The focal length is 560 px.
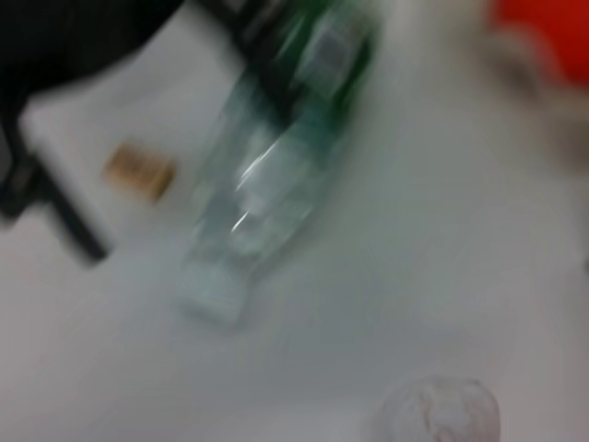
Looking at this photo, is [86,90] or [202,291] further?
[86,90]

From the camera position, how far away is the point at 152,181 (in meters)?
0.29

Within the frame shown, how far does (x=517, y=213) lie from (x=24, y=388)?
0.25 m

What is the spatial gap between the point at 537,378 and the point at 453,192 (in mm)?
95

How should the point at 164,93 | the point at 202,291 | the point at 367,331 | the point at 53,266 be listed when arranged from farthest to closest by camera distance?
the point at 164,93
the point at 53,266
the point at 367,331
the point at 202,291

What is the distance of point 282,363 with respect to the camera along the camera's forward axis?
25.9 centimetres

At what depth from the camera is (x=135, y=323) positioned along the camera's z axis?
0.27 metres

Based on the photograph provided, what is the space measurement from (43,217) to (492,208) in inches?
9.26

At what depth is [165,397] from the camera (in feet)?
0.85

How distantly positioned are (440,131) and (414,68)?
43mm

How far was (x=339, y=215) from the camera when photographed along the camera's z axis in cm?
28.5

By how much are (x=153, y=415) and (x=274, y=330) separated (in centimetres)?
6.7

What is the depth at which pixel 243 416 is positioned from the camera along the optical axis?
0.25m

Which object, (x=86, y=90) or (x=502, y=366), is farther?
(x=86, y=90)

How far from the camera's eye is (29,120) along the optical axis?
330mm

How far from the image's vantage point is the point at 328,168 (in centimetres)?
26.3

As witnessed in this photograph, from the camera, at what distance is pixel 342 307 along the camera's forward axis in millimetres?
266

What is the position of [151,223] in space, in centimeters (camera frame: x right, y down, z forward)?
(-7.9, 0.1, 29.5)

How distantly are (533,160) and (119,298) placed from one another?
0.22 metres

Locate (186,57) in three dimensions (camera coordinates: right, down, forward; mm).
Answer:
(-68, -98, 335)

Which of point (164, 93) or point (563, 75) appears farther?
point (164, 93)

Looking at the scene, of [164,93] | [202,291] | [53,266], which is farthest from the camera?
[164,93]

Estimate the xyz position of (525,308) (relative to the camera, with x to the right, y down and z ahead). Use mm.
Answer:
(103, 39, 257)
